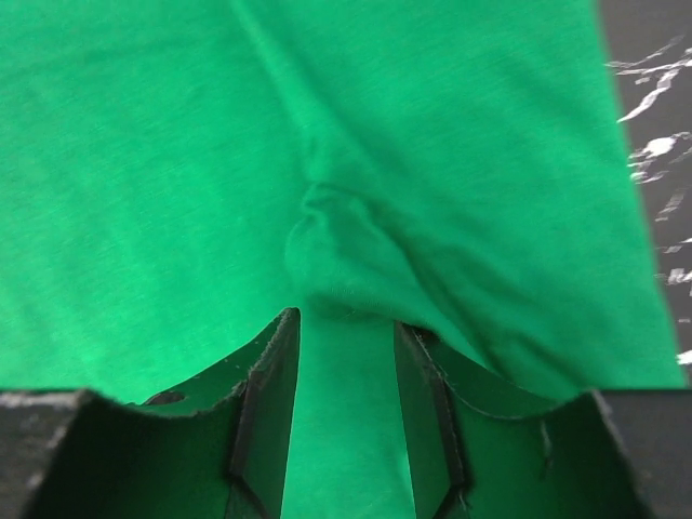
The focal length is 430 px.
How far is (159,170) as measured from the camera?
14.7 centimetres

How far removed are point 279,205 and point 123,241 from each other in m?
0.058

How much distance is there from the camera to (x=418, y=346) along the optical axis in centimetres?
10.5

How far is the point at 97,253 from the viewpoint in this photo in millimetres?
154

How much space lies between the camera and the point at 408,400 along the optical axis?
11.5 centimetres

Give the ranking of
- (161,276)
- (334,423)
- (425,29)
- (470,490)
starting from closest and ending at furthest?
(470,490), (425,29), (161,276), (334,423)

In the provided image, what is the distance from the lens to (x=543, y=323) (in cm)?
16.1

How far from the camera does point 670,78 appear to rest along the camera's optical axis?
0.148m

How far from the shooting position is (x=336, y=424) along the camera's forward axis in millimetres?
178

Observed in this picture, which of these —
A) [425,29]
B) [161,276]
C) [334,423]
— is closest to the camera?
[425,29]

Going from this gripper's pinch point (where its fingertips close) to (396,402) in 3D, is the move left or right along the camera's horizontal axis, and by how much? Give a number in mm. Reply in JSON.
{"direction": "right", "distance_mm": 21}

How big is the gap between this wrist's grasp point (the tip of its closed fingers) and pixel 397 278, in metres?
0.024

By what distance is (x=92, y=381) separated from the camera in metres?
0.167

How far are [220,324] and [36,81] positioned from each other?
0.102 m

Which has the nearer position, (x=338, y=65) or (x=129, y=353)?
(x=338, y=65)

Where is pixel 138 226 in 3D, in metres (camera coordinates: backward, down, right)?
(-0.152, -0.014, -0.076)

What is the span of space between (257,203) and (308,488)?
12.6 centimetres

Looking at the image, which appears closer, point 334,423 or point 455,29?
point 455,29

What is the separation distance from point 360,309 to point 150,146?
9.2cm

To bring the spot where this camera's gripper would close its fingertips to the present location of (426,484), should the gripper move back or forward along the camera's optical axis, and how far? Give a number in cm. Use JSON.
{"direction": "back", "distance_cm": 6.0}

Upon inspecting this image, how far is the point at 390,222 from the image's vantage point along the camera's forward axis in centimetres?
15.0

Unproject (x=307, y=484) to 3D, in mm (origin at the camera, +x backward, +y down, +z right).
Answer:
(-185, 97, -19)

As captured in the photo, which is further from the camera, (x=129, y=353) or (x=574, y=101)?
(x=129, y=353)

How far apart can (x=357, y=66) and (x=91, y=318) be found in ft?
0.441

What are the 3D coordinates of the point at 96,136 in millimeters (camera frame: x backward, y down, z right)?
(-143, -43, -87)

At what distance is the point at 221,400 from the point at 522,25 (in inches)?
5.65

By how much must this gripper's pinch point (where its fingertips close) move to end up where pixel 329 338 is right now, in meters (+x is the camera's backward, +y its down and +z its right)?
(-0.018, 0.010, -0.007)
